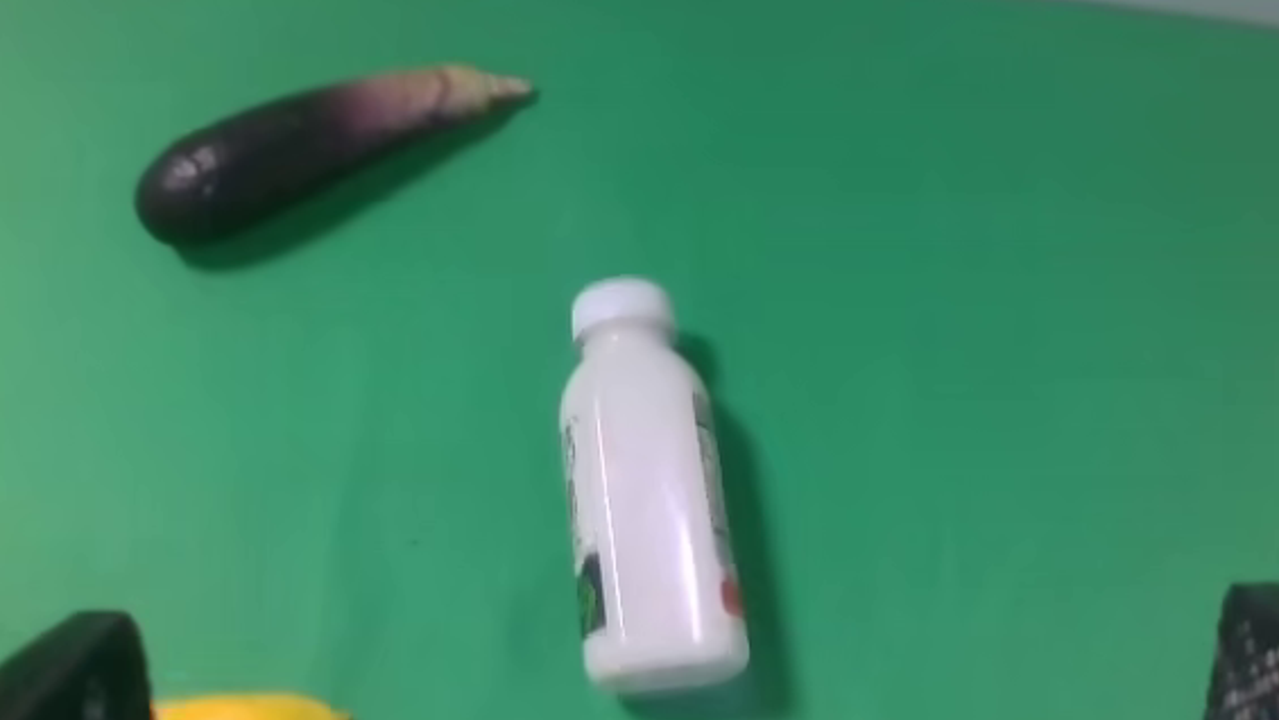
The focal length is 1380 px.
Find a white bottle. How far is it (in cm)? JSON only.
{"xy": [662, 628], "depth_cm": 46.5}
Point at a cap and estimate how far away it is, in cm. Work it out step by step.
Location: (628, 297)
Edge pixels: (573, 310), (668, 301)
Span in the image = √((668 - 573)² + (310 - 301)²) = 95 px
True span ≈ 3.7 cm
Depth = focal length × true span / span in the image = 1380 × 3.7 / 95 = 53.7 cm
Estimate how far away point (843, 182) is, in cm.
60.1
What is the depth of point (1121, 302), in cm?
57.1
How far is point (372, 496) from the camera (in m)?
0.538
